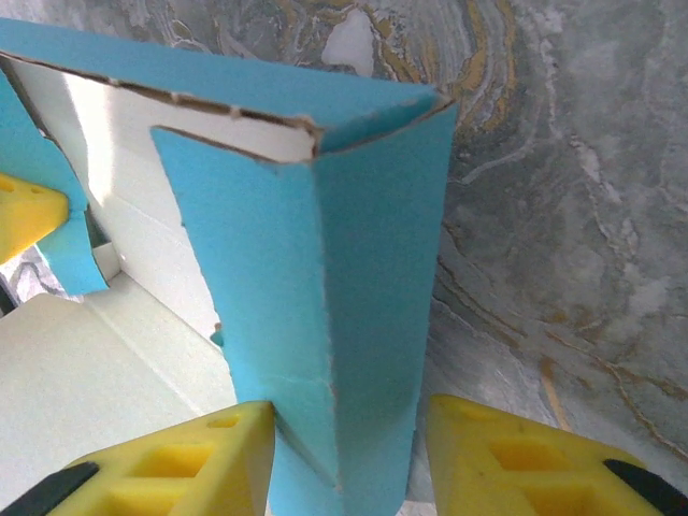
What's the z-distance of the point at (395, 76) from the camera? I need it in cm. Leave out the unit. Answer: 12.1
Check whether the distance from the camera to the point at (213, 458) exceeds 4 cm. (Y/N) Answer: Y
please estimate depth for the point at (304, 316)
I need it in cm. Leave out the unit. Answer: 6.6
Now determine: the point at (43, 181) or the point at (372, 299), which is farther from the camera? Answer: point at (43, 181)
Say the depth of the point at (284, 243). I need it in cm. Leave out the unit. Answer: 6.0
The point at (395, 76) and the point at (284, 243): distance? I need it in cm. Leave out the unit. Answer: 8.2
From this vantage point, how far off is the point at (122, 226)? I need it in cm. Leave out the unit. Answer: 18.5
